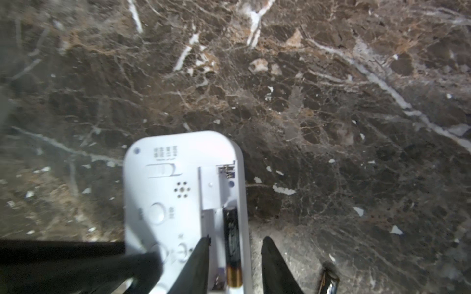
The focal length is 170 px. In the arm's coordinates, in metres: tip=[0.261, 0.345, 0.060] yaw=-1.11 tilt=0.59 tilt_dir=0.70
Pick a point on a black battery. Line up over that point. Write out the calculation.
Black battery: at (231, 229)
Going straight down, the gripper lands at: (235, 243)
Offset right in the picture ≈ -0.002 m
Offset up in the picture ≈ 0.008 m
Picture right, in the arm's axes = (cos(yaw), sin(yaw)) = (cos(-1.11), sin(-1.11)) = (0.445, -0.896)
Picture up, in the arm's axes = (-sin(yaw), cos(yaw)) = (0.896, 0.445)
Move = offset right × picture right + offset up × picture up = -0.002 × (0.445, -0.896) + 0.008 × (0.896, 0.445) = (0.006, 0.005) m
Goal = tip + move = (0.261, 0.345) + (0.006, 0.005) = (0.267, 0.350) m
Length of the move = √(0.006² + 0.005²) = 0.008 m
Lined up before moving (within 0.02 m)? 0.008 < 0.02, so yes
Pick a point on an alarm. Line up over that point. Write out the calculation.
Alarm: at (165, 193)
Going straight down, the gripper lands at: (235, 243)
Offset right in the picture ≈ -0.043 m
Offset up in the picture ≈ 0.027 m
Picture right, in the arm's axes = (cos(yaw), sin(yaw)) = (cos(-1.11), sin(-1.11)) = (0.445, -0.896)
Picture up, in the arm's axes = (-sin(yaw), cos(yaw)) = (0.896, 0.445)
Move = offset right × picture right + offset up × picture up = -0.043 × (0.445, -0.896) + 0.027 × (0.896, 0.445) = (0.005, 0.051) m
Goal = tip + move = (0.261, 0.345) + (0.005, 0.051) = (0.266, 0.396) m
Length of the move = √(0.005² + 0.051²) = 0.051 m
Lined up before moving (within 0.02 m)? 0.051 ≥ 0.02, so no
